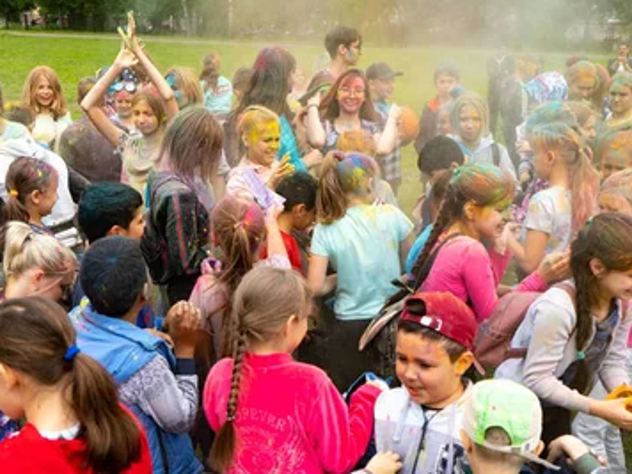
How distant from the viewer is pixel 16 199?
3661 mm

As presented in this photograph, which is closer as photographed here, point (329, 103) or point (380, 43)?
point (329, 103)

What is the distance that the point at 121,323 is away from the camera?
2554 millimetres

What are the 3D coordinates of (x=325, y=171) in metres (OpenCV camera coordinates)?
(0.05, -0.31, 3.68)

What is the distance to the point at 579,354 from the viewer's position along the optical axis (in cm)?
287

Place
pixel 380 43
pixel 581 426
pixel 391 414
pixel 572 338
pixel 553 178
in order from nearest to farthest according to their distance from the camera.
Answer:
pixel 391 414 → pixel 572 338 → pixel 581 426 → pixel 553 178 → pixel 380 43

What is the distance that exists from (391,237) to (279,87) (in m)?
1.74

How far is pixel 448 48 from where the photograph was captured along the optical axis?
79.7 feet

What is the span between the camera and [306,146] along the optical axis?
5.50 m

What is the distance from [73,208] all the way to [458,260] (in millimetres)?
2249

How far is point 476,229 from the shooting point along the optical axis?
3368 millimetres

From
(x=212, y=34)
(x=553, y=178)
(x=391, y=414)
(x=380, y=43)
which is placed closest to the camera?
(x=391, y=414)

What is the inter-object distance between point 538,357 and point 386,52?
2052 centimetres

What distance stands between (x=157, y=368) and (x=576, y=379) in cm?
157

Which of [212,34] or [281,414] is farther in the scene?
[212,34]

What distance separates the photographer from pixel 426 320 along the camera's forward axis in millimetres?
2370

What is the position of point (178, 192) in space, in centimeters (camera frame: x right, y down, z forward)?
(-61, -20, 357)

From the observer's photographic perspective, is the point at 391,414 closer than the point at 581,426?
Yes

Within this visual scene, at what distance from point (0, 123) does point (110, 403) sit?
3.41 m

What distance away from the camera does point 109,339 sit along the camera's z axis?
252 cm

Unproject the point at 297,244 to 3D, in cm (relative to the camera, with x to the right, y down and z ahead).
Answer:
(-9, 3, 387)

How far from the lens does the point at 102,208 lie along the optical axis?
332 cm

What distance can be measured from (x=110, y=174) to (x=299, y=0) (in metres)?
19.4
